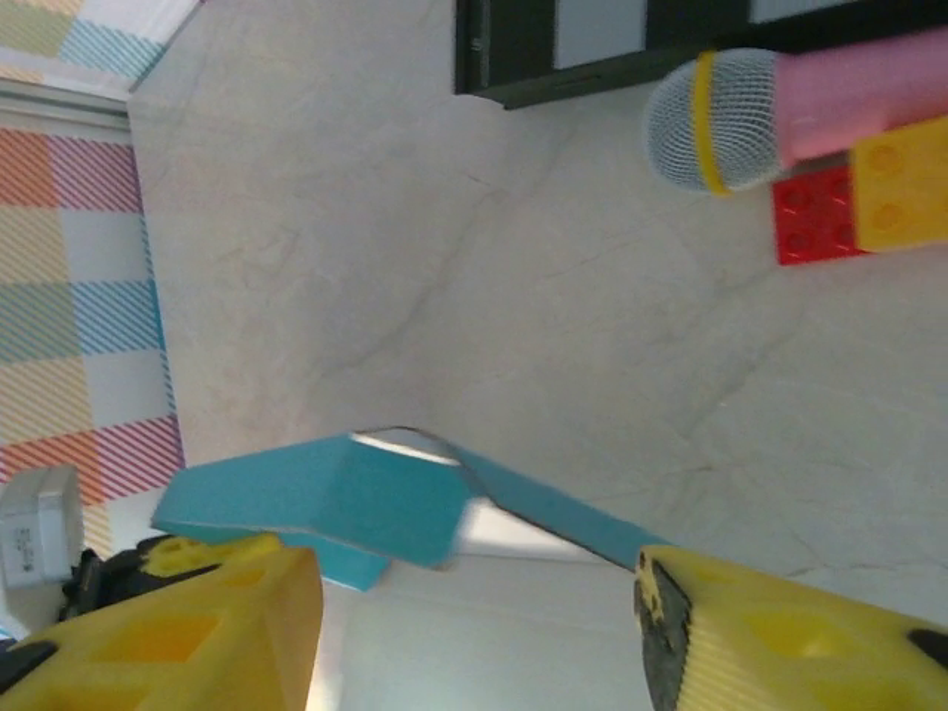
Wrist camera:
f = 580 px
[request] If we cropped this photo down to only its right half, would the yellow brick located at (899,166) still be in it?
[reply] yes
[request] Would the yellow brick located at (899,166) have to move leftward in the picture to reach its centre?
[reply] yes
